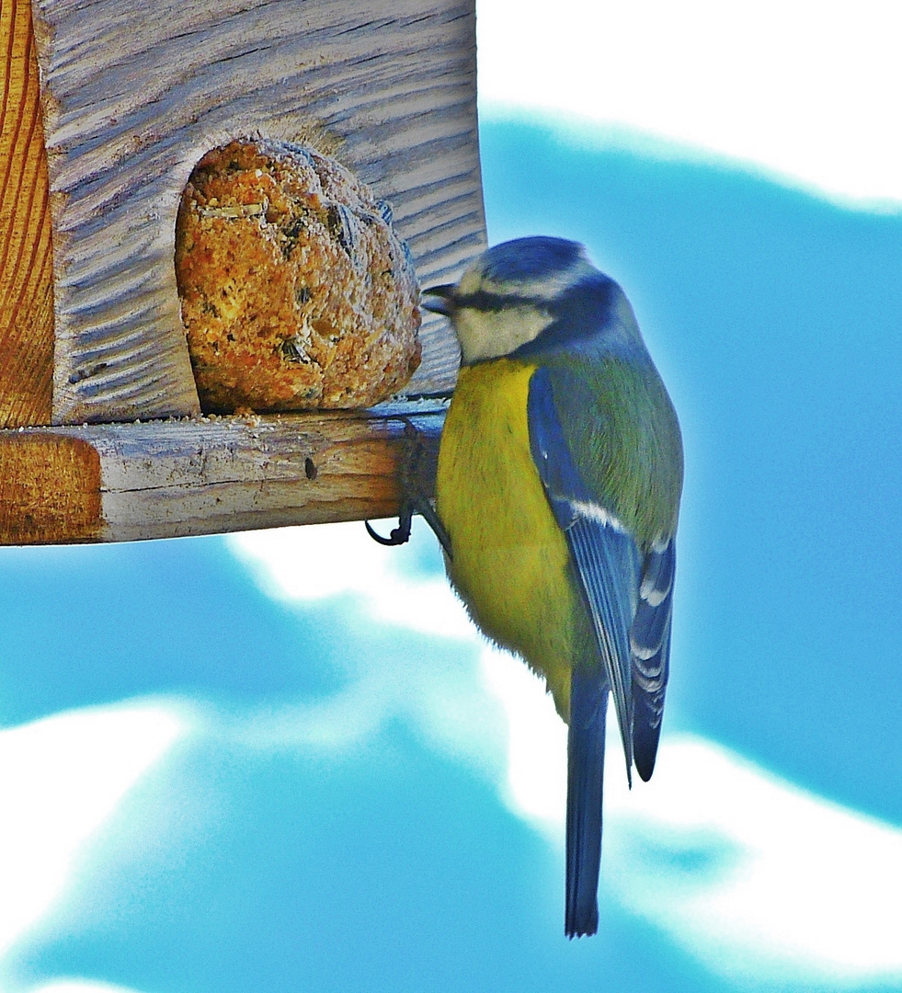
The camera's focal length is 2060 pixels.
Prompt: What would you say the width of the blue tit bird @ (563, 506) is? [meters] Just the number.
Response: 0.042

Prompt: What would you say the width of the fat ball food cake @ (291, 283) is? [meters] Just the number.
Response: 0.048

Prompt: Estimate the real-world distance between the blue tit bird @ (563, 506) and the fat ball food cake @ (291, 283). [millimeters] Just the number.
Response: 61

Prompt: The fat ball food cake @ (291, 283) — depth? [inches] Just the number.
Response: 13.3

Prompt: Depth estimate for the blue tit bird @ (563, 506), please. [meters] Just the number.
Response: 0.355

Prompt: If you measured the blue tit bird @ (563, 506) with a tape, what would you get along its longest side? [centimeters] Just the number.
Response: 12.1

